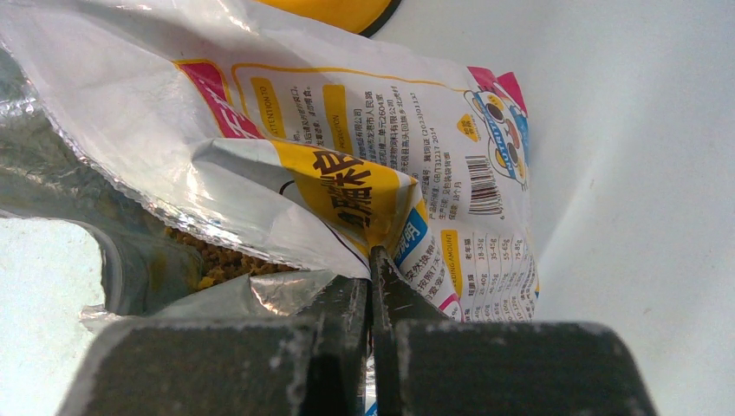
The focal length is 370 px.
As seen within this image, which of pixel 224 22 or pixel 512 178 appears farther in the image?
pixel 512 178

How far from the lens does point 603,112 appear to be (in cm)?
33.2

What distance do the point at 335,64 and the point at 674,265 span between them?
0.34 metres

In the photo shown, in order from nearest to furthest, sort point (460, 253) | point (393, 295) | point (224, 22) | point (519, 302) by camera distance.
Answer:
point (393, 295) → point (224, 22) → point (460, 253) → point (519, 302)

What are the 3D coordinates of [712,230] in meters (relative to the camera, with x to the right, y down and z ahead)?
(0.293, 0.019, 0.316)

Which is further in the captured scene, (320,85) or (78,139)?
(320,85)

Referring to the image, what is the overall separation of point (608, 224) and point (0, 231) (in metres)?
0.57

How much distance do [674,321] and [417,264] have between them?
0.30 meters

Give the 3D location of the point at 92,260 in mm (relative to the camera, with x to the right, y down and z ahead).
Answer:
(-268, 50, 355)

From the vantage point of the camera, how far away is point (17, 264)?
1.181 feet

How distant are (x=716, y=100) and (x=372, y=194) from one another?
37.5 cm

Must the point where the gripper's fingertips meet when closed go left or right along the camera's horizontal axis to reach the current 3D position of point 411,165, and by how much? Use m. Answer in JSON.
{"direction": "right", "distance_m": 0.019}

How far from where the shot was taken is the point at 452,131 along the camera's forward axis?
0.18m

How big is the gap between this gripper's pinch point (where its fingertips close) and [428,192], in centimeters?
4.7

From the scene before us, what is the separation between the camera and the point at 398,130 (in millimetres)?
164

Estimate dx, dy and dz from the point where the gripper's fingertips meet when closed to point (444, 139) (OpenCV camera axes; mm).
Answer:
(36, -50, 28)

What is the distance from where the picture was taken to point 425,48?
35.0 cm

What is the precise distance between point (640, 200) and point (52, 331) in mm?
554

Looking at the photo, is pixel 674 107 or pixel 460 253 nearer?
pixel 460 253

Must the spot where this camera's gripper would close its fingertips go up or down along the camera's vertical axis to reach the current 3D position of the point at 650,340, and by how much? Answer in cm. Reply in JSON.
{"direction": "down", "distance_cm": 9.4}

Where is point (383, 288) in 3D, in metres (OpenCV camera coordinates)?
(0.003, 0.021, 0.098)

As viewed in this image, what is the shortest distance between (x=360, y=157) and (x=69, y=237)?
35.1cm

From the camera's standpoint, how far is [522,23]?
0.35 meters

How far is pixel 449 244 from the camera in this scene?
187 mm

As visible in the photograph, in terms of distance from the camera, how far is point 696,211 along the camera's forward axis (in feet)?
1.05

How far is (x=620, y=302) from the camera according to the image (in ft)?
1.04

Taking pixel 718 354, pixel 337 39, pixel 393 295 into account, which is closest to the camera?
pixel 393 295
